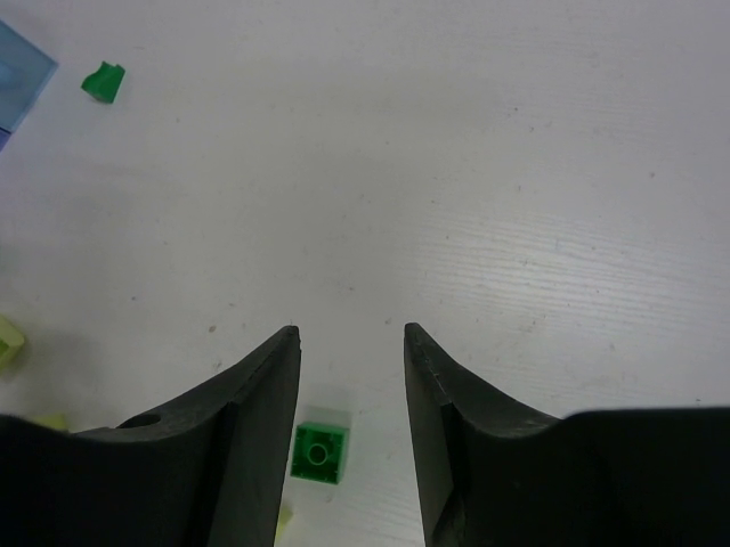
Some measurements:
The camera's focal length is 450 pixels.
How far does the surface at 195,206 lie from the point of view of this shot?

34.8 cm

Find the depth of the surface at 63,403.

33.7 cm

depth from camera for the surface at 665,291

28.8 cm

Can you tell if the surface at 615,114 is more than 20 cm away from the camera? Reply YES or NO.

YES

